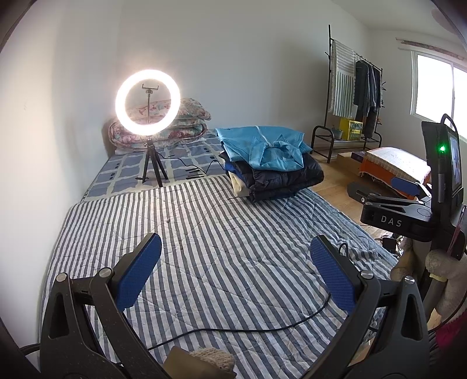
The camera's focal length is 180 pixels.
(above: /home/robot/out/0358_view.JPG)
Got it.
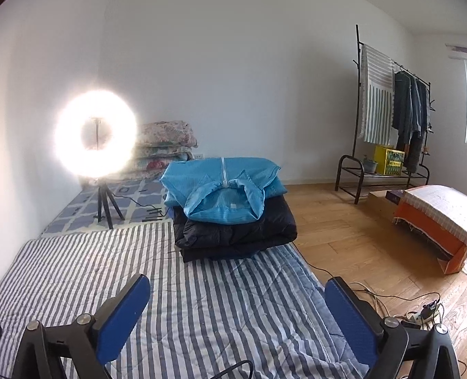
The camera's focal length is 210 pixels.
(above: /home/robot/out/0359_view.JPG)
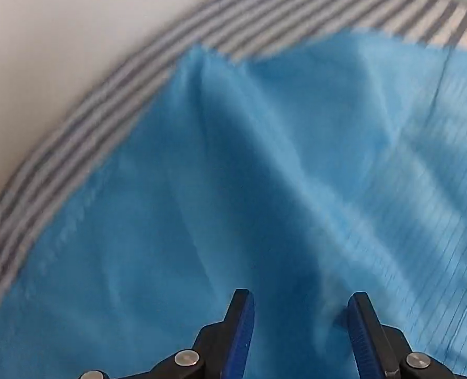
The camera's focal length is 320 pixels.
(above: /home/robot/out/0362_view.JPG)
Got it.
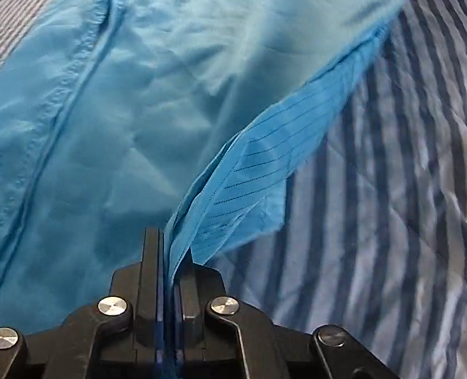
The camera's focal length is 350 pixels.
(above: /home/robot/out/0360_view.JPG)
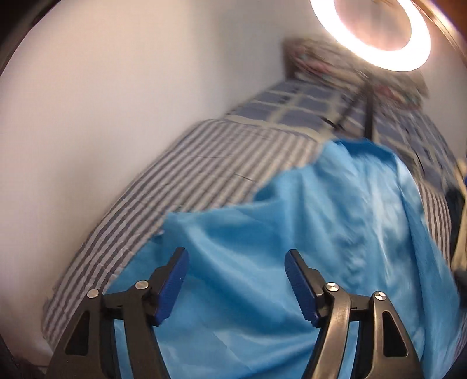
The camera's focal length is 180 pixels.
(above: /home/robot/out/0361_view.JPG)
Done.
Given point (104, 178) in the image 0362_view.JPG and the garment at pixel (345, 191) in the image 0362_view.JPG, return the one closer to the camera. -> The garment at pixel (345, 191) in the image 0362_view.JPG.
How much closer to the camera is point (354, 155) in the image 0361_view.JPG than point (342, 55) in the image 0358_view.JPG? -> 47.1 inches.
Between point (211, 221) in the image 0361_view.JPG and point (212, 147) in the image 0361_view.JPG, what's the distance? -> 9.0 inches.
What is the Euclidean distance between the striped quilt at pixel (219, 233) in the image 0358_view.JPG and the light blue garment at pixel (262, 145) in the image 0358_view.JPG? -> 13.7 inches.
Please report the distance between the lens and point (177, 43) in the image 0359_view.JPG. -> 57.3 inches.
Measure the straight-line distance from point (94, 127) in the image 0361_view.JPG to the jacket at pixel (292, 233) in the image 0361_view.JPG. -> 15.5 inches.
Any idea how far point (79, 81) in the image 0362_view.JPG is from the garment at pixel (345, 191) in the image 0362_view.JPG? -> 11.6 inches.
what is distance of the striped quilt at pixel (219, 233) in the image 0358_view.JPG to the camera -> 19.6 inches.
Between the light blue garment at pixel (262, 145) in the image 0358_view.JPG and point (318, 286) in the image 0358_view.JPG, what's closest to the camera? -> Point (318, 286) in the image 0358_view.JPG.
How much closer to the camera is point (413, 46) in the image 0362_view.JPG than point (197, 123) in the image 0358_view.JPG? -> 41.8 inches.
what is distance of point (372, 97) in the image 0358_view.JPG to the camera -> 65.3 inches.
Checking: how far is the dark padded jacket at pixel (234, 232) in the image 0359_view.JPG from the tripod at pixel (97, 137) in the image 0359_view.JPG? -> 23.5 inches.
